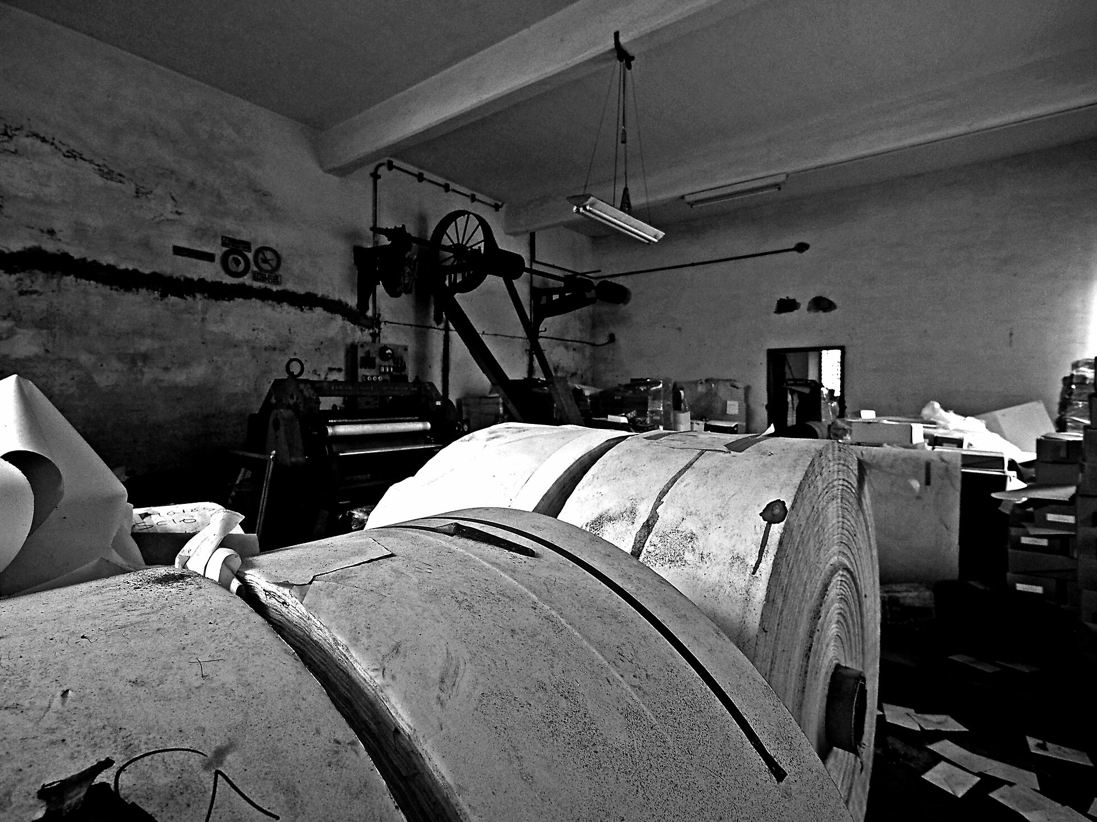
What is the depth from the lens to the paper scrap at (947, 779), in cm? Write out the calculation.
Edge pixels: (921, 777), (978, 778)
Real span across the view ≈ 18.9 cm
Span in pixels = √((978 - 921)² + (778 - 777)²) = 57 px
Focal length ≈ 550 px
Depth = focal length × real span / span in pixels = 550 × 18.9 / 57 = 182.4 cm
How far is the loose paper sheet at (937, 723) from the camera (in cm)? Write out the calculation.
Edge pixels: (913, 713), (967, 729)
Real span across the view ≈ 22.0 cm
Span in pixels = √((967 - 913)² + (729 - 713)²) = 56 px
Depth = focal length × real span / span in pixels = 550 × 22.0 / 56 = 216.1 cm
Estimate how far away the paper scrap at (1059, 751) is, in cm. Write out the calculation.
Edge pixels: (1027, 743), (1091, 762)
Real span across the view ≈ 23.7 cm
Span in pixels = √((1091 - 1027)² + (762 - 743)²) = 67 px
Depth = focal length × real span / span in pixels = 550 × 23.7 / 67 = 194.6 cm
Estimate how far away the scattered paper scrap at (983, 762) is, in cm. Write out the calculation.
Edge pixels: (929, 744), (1038, 786)
Real span across the view ≈ 40.5 cm
Span in pixels = √((1038 - 929)² + (786 - 744)²) = 117 px
Depth = focal length × real span / span in pixels = 550 × 40.5 / 117 = 190.4 cm
